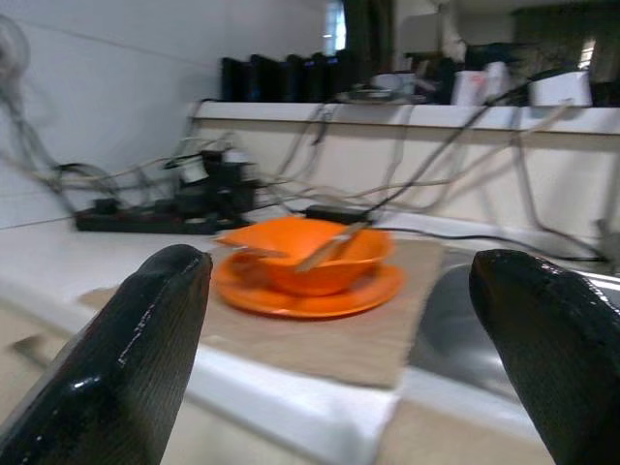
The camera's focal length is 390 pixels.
Question: How distant is the surface at [522, 63] from the surface at [497, 96] in m?
Answer: 0.077 m

Question: At what distance from the camera does the surface at [522, 68] appear in m?
Answer: 0.669 m

Question: the surface at [495, 131] vs the surface at [296, 79], which is further away
Answer: the surface at [296, 79]

Question: At what distance from the camera does the surface at [522, 63] appear in m?
Answer: 0.671 m

Question: Distance of the surface at [36, 126] from the lens in m?
Answer: 0.708 m

Question: What's the distance to the surface at [123, 327] from the camera position in m?
Answer: 0.063 m

